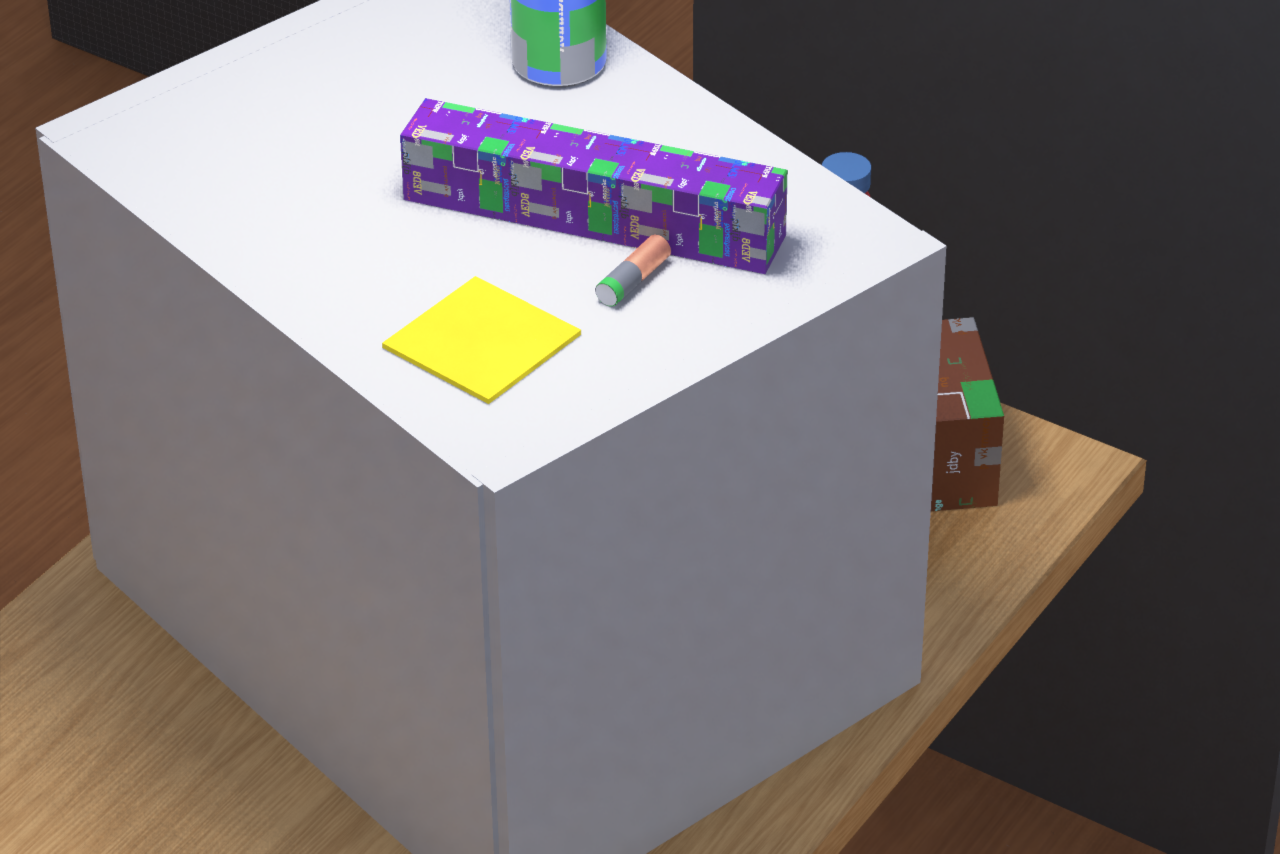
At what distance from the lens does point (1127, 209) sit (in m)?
2.577

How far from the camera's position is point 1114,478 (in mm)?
2281

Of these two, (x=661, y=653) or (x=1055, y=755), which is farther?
(x=1055, y=755)

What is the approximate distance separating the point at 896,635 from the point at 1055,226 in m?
0.605

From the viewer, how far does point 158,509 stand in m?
2.111

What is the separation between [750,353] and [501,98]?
26.3cm

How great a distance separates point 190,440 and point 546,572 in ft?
0.923

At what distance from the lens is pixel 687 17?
384.4cm

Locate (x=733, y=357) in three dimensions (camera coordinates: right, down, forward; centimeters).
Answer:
(4.7, -3.5, 186.8)

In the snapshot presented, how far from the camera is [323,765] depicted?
6.836 ft

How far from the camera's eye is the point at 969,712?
2963mm

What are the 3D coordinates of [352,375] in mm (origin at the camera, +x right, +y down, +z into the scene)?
(-145, -26, 1860)

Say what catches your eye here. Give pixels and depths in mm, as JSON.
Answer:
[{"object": "box", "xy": [594, 184], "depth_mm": 1922}]

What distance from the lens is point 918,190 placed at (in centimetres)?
267.9

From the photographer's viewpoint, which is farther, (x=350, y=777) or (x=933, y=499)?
(x=933, y=499)

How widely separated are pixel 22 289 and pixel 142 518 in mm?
1403

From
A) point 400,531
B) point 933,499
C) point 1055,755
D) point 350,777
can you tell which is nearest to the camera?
point 400,531

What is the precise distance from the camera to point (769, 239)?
1.913 meters
